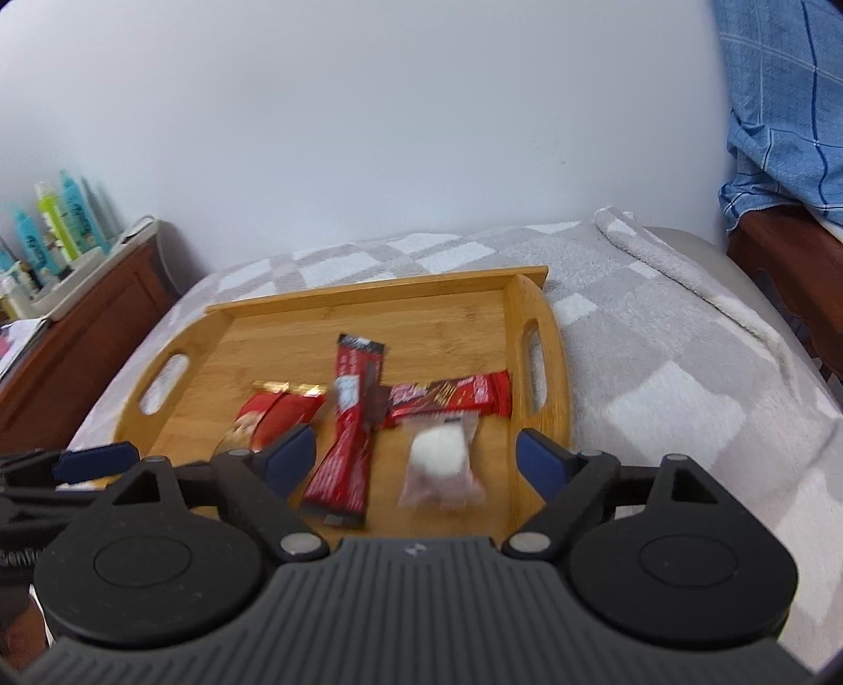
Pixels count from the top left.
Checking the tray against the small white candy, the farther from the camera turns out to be the tray.
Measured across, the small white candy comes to 3.3 cm.
